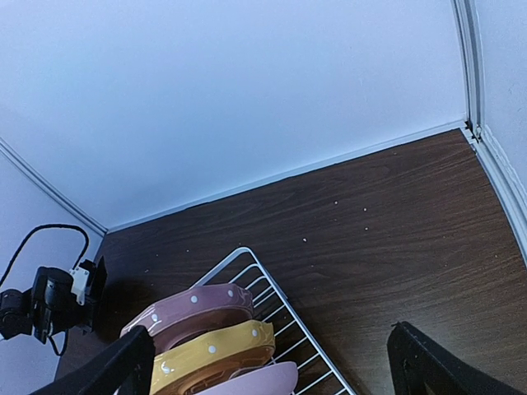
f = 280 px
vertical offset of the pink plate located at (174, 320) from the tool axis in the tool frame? For the arm to point straight at the pink plate located at (174, 320), its up/down shift in the gripper's own frame is 13.4 cm down.
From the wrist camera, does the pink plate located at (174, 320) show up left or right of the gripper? left
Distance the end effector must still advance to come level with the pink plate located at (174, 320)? The pink plate located at (174, 320) is 12.2 cm ahead.
